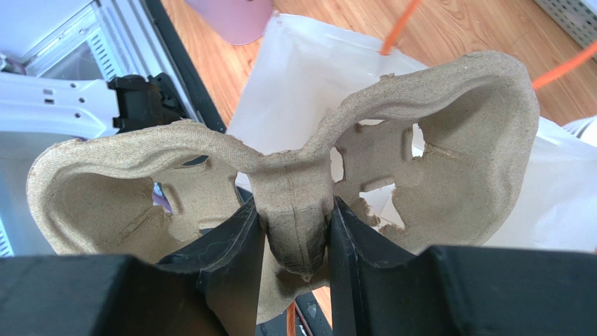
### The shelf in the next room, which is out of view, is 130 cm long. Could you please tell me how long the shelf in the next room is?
The shelf in the next room is 130 cm long.

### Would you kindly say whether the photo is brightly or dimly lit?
The photo is brightly lit.

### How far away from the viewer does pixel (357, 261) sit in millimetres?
70 mm

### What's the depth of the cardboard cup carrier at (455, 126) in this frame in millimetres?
141 mm

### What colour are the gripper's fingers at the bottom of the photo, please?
Black

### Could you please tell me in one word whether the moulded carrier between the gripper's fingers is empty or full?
Empty

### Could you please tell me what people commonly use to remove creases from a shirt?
A clothes iron

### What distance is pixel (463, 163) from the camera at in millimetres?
145 mm

